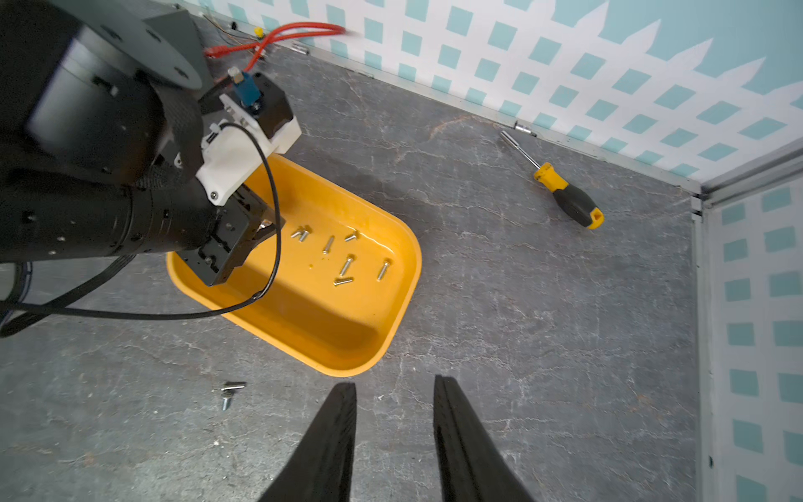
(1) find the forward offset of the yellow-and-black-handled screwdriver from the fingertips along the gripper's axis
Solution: That'd be 31.7 centimeters.
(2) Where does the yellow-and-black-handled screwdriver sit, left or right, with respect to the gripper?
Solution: Easy: right.
